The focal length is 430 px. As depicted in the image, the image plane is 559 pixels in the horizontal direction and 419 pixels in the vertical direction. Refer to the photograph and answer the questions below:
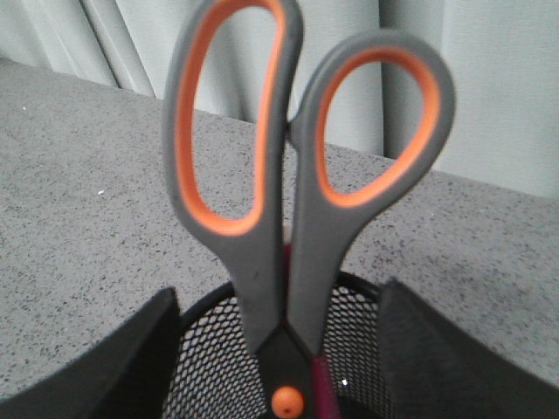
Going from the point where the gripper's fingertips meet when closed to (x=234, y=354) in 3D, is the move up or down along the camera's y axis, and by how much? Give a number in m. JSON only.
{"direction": "down", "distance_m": 0.025}

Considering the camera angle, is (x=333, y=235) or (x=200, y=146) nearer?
(x=333, y=235)

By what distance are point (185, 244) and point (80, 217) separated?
0.102m

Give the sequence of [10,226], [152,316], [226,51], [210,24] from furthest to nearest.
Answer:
[226,51] → [10,226] → [210,24] → [152,316]

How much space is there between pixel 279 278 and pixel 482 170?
0.234 metres

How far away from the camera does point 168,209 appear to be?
33.2 centimetres

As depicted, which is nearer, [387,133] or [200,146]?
[387,133]

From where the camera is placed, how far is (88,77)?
535mm

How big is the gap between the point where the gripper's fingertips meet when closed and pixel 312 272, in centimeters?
1.4

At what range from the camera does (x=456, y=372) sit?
2.84 inches

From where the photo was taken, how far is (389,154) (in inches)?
13.90

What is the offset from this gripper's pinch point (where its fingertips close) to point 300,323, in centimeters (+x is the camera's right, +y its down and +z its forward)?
(0.4, 0.3, 0.4)

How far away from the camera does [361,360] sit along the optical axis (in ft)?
0.541

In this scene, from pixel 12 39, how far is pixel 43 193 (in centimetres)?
35.8

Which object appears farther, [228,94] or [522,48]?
[228,94]

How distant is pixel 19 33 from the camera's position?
1.902 ft

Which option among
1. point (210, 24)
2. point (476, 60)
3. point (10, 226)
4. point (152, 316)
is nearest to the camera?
point (152, 316)

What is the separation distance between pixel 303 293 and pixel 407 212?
190 millimetres

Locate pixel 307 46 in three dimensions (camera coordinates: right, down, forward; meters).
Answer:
(0.019, -0.114, 0.318)

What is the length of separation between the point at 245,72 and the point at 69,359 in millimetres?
286

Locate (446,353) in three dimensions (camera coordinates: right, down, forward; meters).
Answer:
(0.030, 0.028, 0.078)

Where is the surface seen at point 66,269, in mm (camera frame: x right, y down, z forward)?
(-150, 48, 300)

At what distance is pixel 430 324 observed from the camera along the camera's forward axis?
0.089 m

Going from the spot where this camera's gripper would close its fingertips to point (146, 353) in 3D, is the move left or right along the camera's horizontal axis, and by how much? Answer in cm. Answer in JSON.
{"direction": "left", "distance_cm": 2.8}

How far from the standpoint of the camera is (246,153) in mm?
375

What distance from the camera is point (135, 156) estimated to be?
1.303 feet
